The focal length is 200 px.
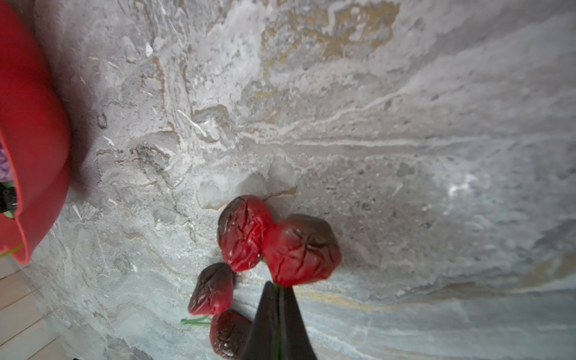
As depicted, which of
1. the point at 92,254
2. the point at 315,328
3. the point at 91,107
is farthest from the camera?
the point at 92,254

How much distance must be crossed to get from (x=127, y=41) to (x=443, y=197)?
0.560ft

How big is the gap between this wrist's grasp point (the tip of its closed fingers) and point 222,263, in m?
0.05

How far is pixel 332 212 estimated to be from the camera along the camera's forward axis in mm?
91

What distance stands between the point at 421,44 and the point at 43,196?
23.6 centimetres

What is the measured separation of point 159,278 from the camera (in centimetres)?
18.0

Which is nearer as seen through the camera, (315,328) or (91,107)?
(315,328)

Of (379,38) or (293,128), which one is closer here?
(379,38)

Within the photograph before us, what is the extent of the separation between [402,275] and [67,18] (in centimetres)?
24.0

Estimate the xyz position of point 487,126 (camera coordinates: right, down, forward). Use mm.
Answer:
(65, -14, 62)

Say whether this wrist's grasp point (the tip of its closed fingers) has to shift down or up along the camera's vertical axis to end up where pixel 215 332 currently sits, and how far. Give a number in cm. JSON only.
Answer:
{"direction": "down", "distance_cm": 4.3}

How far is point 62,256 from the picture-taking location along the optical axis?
28.8cm

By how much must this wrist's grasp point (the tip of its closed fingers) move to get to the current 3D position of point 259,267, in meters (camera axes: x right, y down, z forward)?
(-0.008, 0.000, 0.027)

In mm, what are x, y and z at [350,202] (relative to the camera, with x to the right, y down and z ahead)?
(32, 10, 86)

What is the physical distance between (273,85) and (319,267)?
73 millimetres

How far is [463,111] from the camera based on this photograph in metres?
0.06

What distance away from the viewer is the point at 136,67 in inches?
4.66

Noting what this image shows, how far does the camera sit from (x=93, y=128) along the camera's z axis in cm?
15.7

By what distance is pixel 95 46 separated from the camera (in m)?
0.13

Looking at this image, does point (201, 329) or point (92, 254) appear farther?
point (92, 254)

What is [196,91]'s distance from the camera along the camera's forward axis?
10.4 centimetres

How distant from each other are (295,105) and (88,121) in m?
0.17

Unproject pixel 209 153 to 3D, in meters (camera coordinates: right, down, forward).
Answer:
(-0.036, -0.012, 0.113)

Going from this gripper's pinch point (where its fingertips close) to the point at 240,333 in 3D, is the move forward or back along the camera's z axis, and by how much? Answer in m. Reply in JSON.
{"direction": "forward", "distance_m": 0.034}

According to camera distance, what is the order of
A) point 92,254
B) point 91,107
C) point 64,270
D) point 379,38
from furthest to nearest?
point 64,270 > point 92,254 > point 91,107 > point 379,38

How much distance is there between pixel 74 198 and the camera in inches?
8.26

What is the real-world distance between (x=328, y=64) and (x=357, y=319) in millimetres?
112
